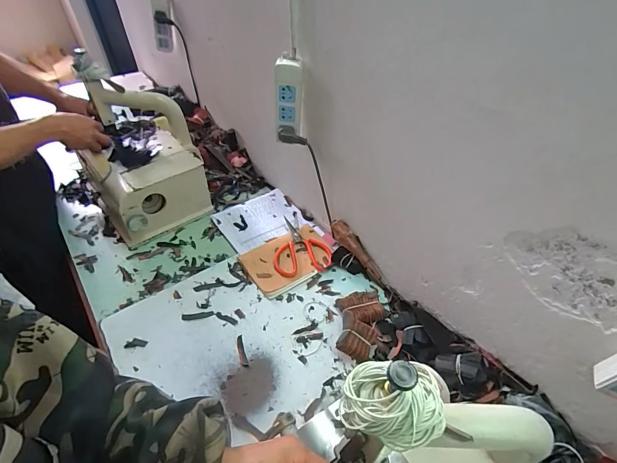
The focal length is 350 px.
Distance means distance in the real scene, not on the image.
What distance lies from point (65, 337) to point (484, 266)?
548mm

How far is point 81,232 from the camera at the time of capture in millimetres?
872

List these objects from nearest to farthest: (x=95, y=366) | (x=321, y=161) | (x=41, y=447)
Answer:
(x=41, y=447) < (x=95, y=366) < (x=321, y=161)

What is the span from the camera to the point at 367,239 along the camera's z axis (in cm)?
77.1

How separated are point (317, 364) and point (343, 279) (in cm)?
20.8

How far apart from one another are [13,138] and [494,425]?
0.89 meters

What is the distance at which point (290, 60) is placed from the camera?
673 mm

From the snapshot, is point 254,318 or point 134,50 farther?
point 134,50

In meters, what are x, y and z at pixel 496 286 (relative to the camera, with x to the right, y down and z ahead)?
(0.284, 0.085, 0.541)

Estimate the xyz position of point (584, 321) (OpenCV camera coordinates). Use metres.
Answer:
(0.349, 0.114, 0.453)

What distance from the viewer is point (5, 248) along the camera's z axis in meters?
0.79

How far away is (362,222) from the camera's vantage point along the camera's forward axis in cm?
77.4

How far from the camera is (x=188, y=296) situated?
73.9 cm

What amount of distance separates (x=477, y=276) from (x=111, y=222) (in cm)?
84.1

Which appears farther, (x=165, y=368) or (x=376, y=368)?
(x=165, y=368)

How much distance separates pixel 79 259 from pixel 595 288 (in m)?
0.96

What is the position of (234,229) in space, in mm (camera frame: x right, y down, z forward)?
(-192, -4, 897)

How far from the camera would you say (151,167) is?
0.84 m

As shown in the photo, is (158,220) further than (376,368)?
Yes

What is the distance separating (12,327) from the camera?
1.009 ft

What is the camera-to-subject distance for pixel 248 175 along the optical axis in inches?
41.57

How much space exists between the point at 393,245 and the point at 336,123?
275mm

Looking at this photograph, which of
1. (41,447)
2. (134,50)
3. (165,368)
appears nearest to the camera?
(41,447)
